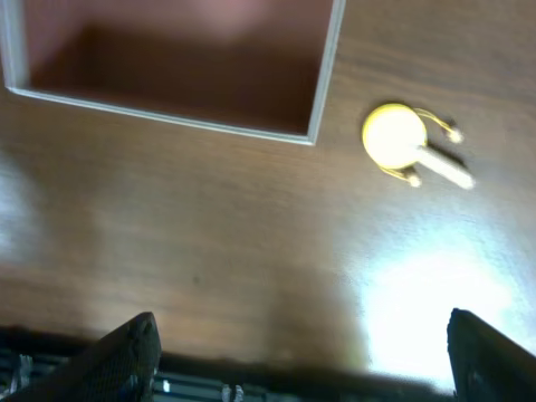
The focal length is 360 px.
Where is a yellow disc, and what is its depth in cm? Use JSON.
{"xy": [394, 128], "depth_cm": 31.6}
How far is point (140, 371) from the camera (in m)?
0.08
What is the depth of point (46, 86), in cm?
25.3
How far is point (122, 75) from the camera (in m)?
0.31
